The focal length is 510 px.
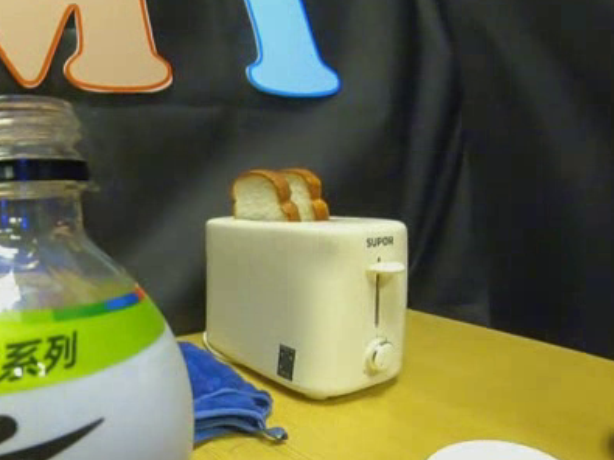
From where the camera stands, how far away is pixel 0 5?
48.5 centimetres

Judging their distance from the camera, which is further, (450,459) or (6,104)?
(450,459)

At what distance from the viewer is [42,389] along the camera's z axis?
6.0 centimetres

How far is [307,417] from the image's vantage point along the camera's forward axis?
1.348 ft

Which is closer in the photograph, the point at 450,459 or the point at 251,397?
the point at 450,459

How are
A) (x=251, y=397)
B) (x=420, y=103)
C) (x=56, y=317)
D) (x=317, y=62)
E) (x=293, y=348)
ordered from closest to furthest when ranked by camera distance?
1. (x=56, y=317)
2. (x=251, y=397)
3. (x=293, y=348)
4. (x=317, y=62)
5. (x=420, y=103)

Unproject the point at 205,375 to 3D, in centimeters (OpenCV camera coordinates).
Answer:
(-8.5, 14.6, 42.3)

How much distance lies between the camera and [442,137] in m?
1.06

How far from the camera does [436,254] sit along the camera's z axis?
106.3cm

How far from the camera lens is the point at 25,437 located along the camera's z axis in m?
0.06

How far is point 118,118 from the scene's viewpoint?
0.62m

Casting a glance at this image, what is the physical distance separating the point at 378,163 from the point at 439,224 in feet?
0.78

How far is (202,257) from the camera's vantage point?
2.291 feet

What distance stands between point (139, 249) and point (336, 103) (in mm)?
455

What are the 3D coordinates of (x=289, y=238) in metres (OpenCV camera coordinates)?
(-0.016, 0.009, 0.450)

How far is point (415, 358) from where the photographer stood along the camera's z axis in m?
0.61

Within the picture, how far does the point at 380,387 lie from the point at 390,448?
0.456 ft

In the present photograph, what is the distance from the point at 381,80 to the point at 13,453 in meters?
0.97

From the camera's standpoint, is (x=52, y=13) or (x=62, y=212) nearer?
(x=62, y=212)

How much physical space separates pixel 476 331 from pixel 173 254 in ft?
1.59

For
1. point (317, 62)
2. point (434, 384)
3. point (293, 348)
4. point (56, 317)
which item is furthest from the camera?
point (317, 62)

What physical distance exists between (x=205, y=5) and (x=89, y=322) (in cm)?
77.2

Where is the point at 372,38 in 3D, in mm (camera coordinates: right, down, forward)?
(172, -416, 933)
